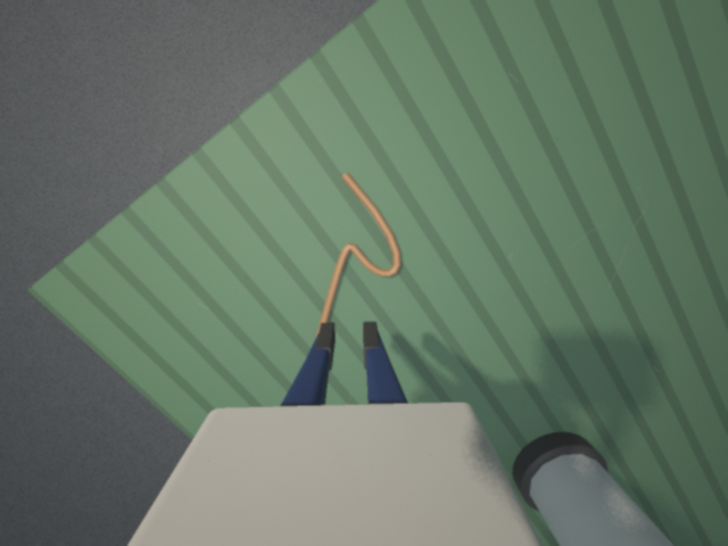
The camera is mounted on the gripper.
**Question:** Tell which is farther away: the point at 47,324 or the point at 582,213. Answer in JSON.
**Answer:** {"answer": "point at 47,324"}

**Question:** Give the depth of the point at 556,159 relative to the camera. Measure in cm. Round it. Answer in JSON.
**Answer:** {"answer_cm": 23}

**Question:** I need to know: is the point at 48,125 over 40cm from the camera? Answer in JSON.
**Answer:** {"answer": true}

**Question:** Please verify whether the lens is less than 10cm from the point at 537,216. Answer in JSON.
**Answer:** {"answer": false}

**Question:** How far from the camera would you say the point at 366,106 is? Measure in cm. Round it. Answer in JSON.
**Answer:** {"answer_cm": 22}

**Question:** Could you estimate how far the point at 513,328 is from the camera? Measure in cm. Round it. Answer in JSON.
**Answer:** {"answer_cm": 27}

